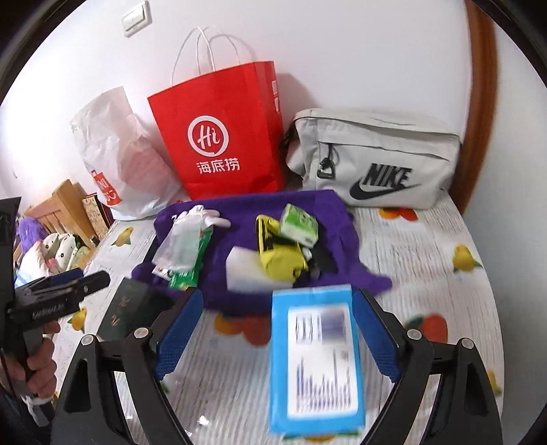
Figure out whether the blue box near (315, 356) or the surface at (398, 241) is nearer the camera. The blue box near (315, 356)
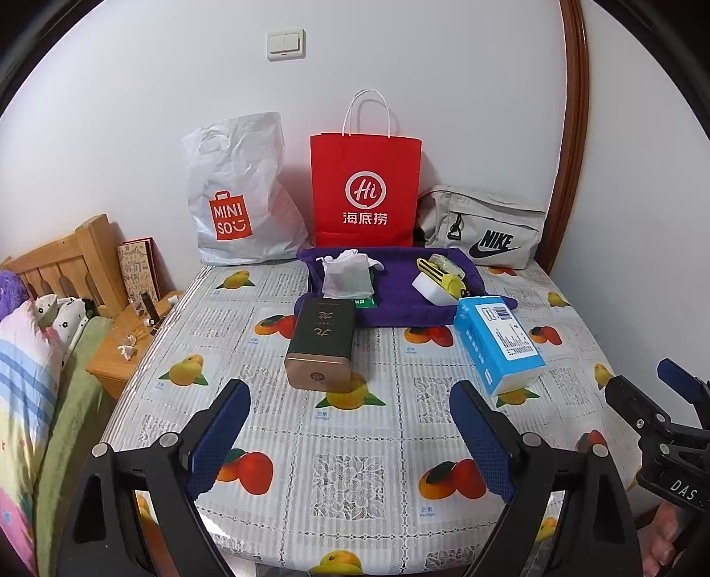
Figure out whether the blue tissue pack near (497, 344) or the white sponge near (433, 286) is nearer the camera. The blue tissue pack
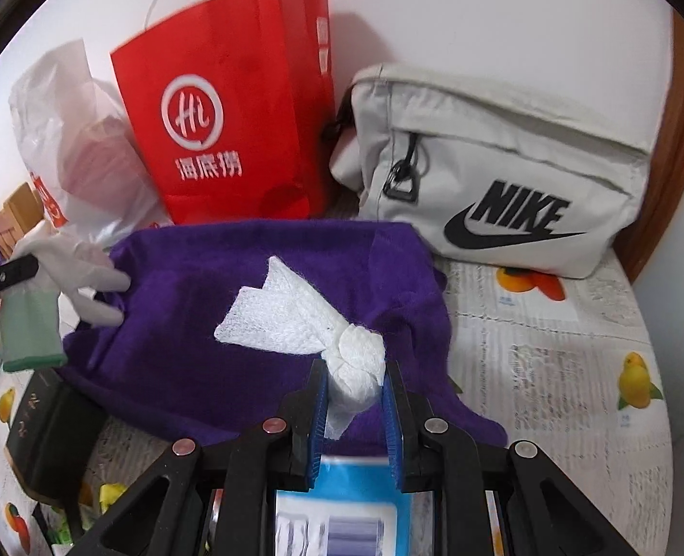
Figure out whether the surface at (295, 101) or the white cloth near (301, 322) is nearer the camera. The white cloth near (301, 322)
